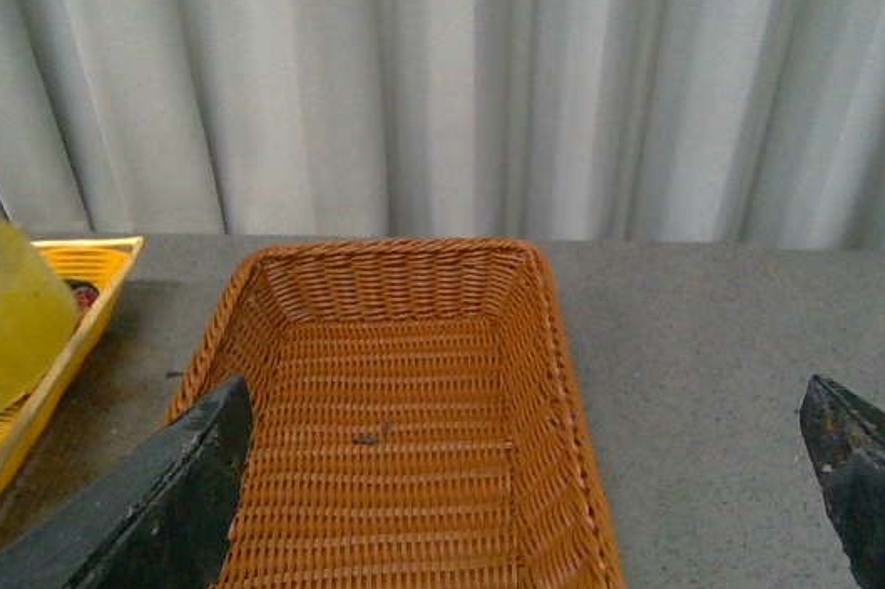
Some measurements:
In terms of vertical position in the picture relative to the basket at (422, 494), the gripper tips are further up.
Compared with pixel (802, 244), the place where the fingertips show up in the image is lower.
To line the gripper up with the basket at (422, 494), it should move 0.031 meters to the left and 0.267 meters down.
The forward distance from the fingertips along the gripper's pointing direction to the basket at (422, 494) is 0.198 meters.
